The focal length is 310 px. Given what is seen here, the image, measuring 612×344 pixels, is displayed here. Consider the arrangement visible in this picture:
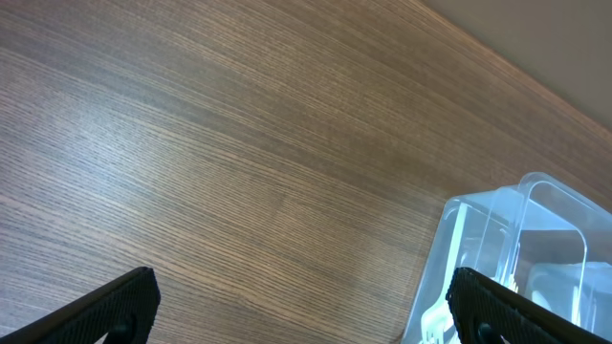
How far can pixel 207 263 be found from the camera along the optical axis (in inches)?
10.09

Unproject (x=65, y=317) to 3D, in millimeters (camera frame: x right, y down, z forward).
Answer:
(-49, 30, 63)

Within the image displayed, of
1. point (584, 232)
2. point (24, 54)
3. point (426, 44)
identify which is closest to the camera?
point (24, 54)

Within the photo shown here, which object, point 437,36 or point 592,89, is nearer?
point 437,36

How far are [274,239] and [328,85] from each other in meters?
0.16

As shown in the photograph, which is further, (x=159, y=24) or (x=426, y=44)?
(x=426, y=44)

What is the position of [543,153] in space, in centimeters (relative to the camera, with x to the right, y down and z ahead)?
(30.0, -2.5, 38.9)

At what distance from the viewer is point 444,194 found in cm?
33.5

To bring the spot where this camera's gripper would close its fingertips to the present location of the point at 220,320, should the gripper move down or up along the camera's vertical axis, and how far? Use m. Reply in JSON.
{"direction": "down", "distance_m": 0.087}

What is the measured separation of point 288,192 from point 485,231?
226mm

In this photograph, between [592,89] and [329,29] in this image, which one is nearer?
[329,29]

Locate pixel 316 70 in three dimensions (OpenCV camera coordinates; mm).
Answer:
(9, -103, 311)

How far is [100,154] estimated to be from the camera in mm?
245

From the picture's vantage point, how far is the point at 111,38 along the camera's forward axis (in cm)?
25.9

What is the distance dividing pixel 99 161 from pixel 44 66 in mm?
87

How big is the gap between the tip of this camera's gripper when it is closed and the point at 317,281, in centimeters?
19.7

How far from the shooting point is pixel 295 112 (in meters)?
0.30

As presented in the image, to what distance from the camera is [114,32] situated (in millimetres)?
260

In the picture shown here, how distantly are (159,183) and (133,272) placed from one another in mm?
184

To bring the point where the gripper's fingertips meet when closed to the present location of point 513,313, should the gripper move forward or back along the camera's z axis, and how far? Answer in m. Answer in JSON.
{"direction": "back", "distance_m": 0.028}

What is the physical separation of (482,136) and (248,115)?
0.27m

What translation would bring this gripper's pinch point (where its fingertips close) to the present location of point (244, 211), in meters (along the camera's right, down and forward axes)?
(-0.053, 0.000, 0.176)

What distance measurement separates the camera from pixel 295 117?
297 mm

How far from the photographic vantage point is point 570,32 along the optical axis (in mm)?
338

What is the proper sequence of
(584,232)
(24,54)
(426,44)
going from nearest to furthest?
(24,54)
(584,232)
(426,44)

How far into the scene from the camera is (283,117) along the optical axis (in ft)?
0.96

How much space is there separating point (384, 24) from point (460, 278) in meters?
0.32
